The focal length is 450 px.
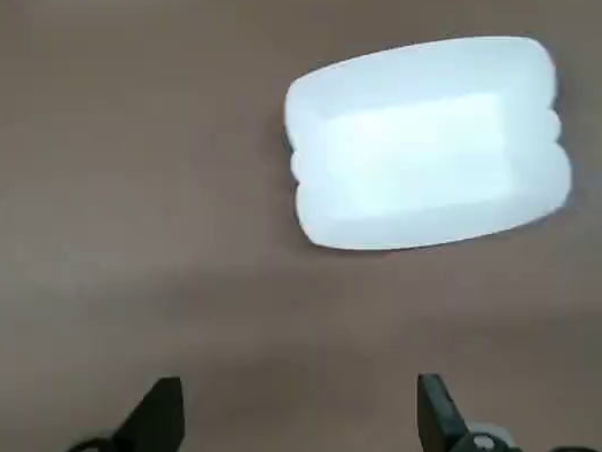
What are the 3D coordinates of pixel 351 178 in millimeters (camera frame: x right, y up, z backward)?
(30, 28, -258)

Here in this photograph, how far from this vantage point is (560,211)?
0.27 meters

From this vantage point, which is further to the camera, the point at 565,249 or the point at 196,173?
the point at 196,173

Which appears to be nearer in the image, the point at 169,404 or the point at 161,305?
the point at 169,404

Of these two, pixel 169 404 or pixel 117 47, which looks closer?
pixel 169 404

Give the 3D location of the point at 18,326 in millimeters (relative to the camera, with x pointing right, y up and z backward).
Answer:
(-200, -71, -325)

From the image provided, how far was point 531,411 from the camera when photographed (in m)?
0.26

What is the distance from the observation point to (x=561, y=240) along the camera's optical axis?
0.867 ft

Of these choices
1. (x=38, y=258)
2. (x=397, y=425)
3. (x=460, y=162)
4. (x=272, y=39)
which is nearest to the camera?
(x=460, y=162)

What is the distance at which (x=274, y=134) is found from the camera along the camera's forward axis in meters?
0.30

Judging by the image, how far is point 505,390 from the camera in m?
0.27

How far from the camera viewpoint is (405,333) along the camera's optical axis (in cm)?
27.8

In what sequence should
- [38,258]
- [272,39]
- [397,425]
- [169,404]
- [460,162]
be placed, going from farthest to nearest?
[38,258]
[272,39]
[397,425]
[460,162]
[169,404]

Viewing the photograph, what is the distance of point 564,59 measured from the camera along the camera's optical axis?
0.27 meters

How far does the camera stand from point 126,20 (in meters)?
0.32

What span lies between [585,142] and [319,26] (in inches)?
7.34

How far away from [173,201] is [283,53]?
4.92 inches

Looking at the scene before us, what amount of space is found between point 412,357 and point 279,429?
0.10 metres

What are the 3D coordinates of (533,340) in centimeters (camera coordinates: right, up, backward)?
(14.4, -7.1, -26.5)

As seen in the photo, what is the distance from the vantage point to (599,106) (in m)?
0.26

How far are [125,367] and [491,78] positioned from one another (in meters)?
0.30

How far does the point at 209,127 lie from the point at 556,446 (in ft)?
0.99

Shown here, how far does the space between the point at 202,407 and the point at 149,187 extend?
0.15m
